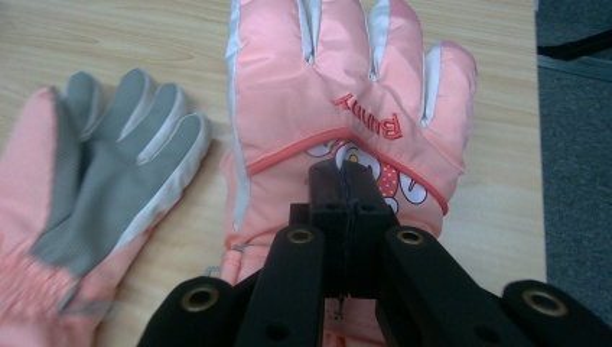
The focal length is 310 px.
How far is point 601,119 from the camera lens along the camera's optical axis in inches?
37.12

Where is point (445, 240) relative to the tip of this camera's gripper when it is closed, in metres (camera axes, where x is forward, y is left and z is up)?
(0.091, -0.082, -0.037)

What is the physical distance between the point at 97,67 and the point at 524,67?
0.37 metres

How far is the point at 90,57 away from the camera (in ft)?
0.94

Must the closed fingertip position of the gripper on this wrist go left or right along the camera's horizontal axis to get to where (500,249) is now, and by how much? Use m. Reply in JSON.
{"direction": "right", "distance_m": 0.116}

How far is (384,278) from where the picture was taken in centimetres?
7.6

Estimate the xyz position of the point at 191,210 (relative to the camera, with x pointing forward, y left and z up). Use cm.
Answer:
(21.9, 8.0, -2.6)

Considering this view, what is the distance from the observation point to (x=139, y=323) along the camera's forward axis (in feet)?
0.62

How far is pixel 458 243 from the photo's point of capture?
202mm

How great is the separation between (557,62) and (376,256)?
4.342 feet

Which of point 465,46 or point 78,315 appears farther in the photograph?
point 465,46

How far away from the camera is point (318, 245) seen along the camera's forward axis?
0.227 feet

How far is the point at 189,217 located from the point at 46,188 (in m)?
0.08

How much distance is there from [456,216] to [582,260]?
839 millimetres

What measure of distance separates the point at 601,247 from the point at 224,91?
39.47 inches

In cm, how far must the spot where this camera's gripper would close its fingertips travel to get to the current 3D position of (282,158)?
2.2

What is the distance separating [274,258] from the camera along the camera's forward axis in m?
0.07

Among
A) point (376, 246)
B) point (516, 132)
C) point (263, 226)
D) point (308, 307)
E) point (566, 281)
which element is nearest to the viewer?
point (308, 307)

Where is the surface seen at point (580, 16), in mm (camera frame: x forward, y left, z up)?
(1110, -978, 555)

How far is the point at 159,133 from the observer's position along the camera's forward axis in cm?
21.7

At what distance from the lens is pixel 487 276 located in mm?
192

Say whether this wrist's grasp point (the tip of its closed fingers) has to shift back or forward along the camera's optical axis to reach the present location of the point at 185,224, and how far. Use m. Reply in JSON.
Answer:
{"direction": "forward", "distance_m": 0.102}

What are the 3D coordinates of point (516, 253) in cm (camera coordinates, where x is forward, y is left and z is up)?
(19.8, -13.4, -5.1)

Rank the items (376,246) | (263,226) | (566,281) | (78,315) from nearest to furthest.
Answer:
(376,246), (263,226), (78,315), (566,281)

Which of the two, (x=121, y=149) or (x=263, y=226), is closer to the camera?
(x=263, y=226)

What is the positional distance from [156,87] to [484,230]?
0.845 ft

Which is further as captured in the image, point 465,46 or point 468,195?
point 465,46
